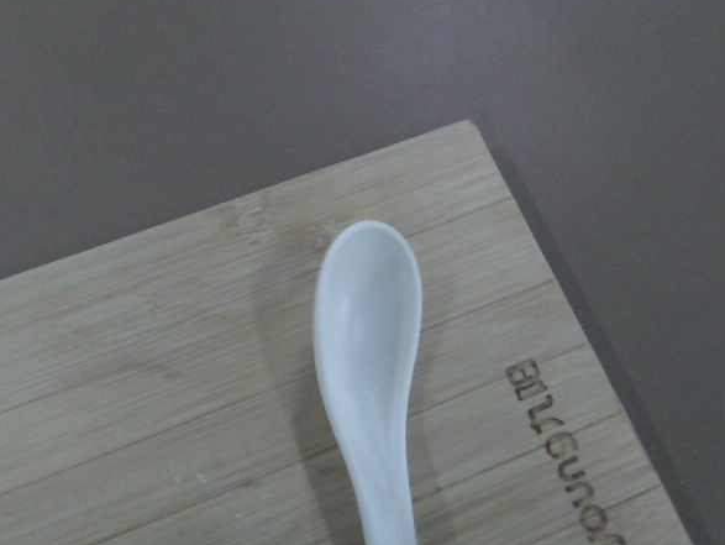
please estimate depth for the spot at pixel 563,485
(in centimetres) 16.5 centimetres.
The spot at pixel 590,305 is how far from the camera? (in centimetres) 19.9 centimetres.
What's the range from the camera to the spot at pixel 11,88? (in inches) 8.5 inches.
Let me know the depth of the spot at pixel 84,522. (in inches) 6.2 inches.
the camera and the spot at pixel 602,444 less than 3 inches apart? No.
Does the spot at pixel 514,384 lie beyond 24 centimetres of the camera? No.
